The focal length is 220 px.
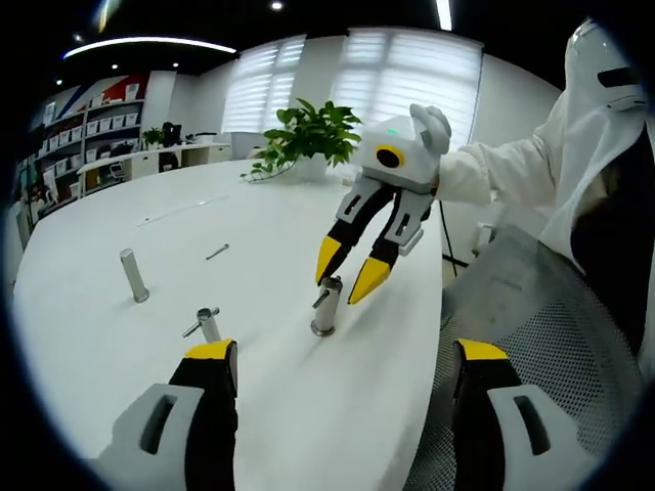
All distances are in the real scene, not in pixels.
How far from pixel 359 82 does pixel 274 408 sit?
288.9 centimetres

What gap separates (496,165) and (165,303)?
18.20 inches

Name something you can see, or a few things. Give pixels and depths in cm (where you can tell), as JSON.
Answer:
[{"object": "loose cotter pin", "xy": [216, 251], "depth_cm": 30.5}, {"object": "potted plant", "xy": [308, 134], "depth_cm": 73.9}, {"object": "grey mesh chair", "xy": [532, 308]}]

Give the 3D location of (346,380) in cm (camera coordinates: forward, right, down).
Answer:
(17.3, 0.5, 12.0)

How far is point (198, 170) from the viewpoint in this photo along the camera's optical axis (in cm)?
80.6

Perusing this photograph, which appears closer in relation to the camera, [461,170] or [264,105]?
[461,170]

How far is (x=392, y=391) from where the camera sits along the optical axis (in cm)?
16.7

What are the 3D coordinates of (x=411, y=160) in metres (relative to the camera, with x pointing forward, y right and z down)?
(0.167, 0.061, -0.077)

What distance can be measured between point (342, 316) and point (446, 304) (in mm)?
184

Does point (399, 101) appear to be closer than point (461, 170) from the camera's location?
No

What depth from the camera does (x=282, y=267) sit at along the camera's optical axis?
1.014ft

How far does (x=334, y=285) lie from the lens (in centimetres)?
19.0

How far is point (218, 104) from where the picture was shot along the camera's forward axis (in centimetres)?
311.7

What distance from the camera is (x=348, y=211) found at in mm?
226

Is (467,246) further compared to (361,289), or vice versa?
(467,246)

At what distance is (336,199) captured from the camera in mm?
687

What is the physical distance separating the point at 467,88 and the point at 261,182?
95.65 inches

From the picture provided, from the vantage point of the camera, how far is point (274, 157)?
75.1 centimetres
